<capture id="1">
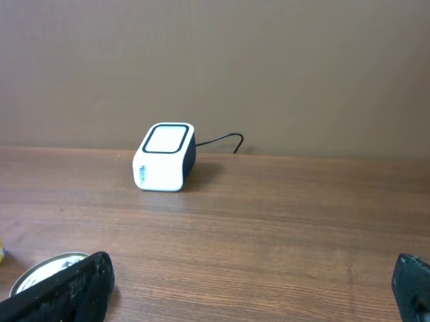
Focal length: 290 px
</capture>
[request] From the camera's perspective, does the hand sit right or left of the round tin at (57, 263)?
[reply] right
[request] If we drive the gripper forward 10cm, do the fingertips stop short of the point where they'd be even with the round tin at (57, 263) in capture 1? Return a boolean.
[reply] True
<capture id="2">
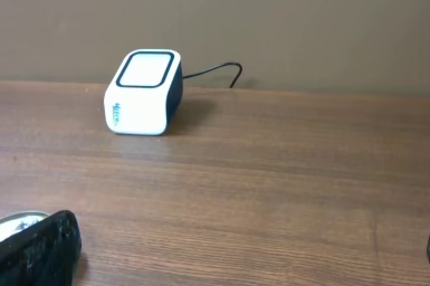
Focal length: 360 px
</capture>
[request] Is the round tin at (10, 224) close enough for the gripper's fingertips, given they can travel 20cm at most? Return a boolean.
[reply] False
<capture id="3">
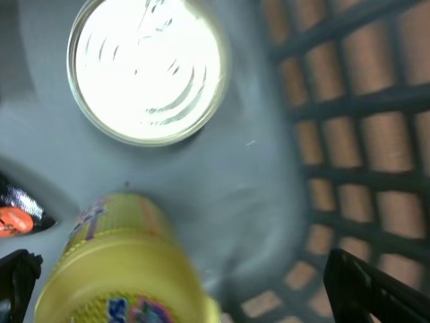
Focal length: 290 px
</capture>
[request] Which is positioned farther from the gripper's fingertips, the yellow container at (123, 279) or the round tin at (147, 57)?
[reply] round tin
